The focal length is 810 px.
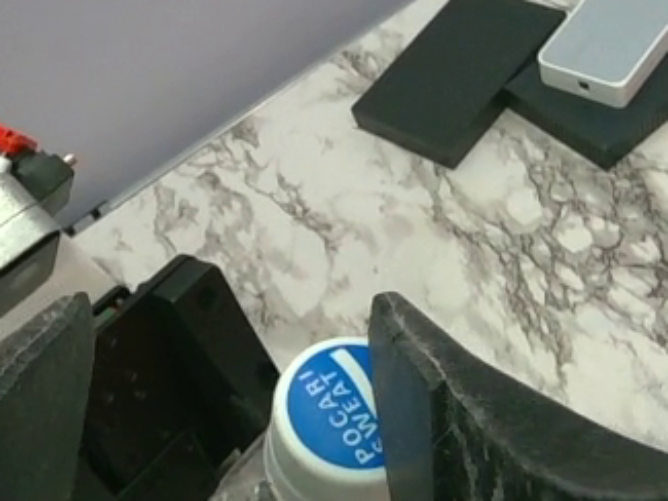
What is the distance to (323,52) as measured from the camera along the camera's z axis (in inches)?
31.28

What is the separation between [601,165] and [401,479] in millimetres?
510

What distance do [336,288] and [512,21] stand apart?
264 millimetres

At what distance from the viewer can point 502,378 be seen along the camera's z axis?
0.344 ft

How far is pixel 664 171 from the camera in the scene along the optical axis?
57.3 cm

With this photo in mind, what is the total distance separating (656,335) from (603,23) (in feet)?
0.766

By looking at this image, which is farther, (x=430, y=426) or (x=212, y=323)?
(x=212, y=323)

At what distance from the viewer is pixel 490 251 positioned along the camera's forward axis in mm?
581

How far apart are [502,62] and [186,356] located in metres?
0.459

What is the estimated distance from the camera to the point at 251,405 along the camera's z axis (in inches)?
10.03

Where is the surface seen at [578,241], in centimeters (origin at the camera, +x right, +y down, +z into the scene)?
(16.5, -0.7, 56.4)

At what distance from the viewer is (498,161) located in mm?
622

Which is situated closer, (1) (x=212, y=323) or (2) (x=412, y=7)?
(1) (x=212, y=323)

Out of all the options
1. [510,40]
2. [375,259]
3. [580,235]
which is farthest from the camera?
[510,40]

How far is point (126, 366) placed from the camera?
247 mm

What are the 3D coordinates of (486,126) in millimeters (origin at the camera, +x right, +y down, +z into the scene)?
(117, -97, 636)

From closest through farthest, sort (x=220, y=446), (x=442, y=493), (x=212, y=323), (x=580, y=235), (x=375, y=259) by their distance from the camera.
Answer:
(x=442, y=493)
(x=212, y=323)
(x=220, y=446)
(x=580, y=235)
(x=375, y=259)

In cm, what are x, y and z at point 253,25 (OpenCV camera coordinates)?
(-7.4, -20.8, 73.3)

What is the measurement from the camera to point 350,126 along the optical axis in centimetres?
68.8

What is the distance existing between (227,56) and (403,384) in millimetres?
665

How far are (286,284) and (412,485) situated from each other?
1.668ft

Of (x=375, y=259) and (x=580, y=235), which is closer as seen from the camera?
(x=580, y=235)

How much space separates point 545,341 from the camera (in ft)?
1.749
